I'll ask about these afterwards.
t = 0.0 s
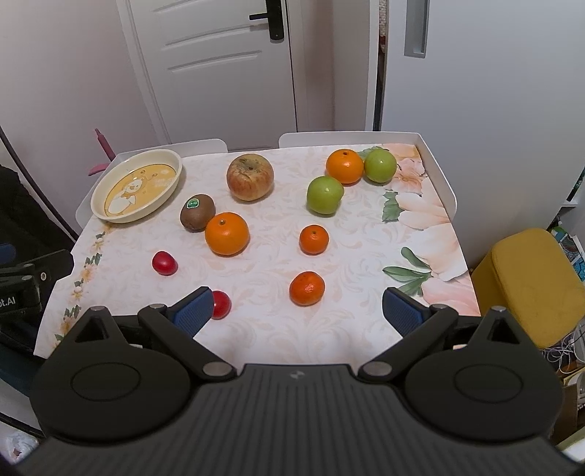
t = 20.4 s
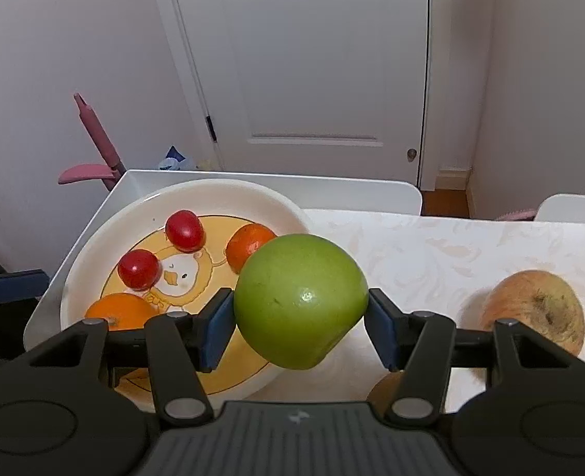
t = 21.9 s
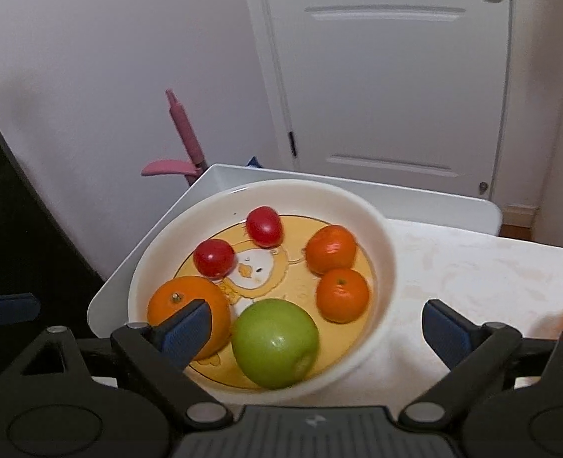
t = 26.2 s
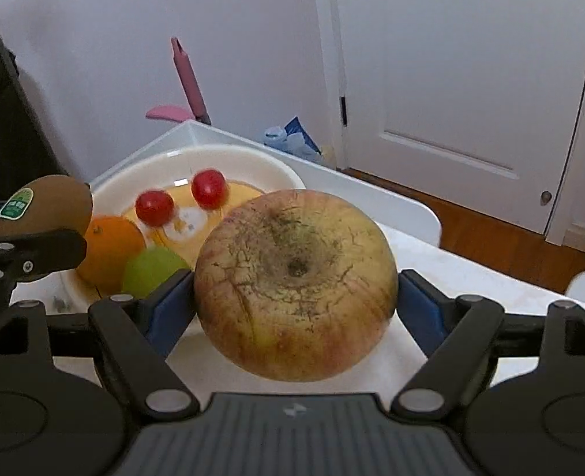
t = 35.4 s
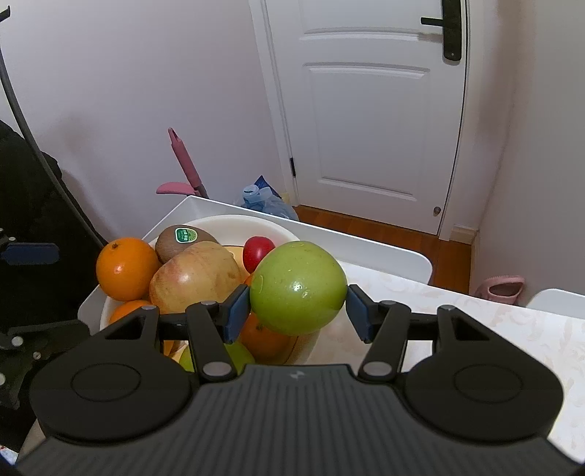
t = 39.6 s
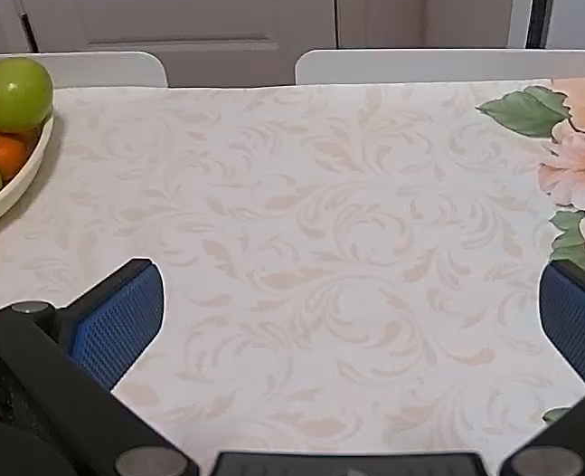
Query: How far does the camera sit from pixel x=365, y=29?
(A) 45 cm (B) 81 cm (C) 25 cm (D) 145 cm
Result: D
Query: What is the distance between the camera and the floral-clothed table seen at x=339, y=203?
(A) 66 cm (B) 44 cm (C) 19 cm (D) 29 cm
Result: B
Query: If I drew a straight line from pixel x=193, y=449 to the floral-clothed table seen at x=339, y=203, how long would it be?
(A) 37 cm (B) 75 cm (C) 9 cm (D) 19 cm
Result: D
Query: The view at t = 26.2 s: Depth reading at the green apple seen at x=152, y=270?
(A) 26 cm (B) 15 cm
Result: A
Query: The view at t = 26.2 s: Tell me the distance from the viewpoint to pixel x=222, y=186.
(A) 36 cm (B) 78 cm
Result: A
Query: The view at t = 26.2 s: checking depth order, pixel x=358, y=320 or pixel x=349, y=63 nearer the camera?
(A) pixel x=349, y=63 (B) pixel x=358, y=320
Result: B
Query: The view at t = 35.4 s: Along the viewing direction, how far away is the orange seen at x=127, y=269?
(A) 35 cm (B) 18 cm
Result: B
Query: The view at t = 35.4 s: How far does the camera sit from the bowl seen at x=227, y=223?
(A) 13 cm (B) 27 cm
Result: B
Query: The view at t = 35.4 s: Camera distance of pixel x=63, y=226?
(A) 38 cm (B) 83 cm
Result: A
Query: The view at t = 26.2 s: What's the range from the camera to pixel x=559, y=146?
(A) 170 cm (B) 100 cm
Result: B
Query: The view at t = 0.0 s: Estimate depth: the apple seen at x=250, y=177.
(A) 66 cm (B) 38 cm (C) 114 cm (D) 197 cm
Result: B
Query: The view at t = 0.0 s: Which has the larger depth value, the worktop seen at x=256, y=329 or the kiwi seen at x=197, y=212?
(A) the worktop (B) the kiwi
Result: B
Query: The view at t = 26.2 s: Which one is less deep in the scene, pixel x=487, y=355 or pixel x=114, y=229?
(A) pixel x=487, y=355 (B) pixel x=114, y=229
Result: A
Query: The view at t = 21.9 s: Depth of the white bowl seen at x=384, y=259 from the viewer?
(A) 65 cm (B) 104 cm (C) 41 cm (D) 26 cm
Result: D
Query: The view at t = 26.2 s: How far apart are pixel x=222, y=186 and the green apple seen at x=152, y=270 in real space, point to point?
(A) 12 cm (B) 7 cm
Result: A
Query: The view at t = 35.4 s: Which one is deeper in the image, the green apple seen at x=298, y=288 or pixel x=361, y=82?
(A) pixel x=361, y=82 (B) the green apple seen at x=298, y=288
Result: A
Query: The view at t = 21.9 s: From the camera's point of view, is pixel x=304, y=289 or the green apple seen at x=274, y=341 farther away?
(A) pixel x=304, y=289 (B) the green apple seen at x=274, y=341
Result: A
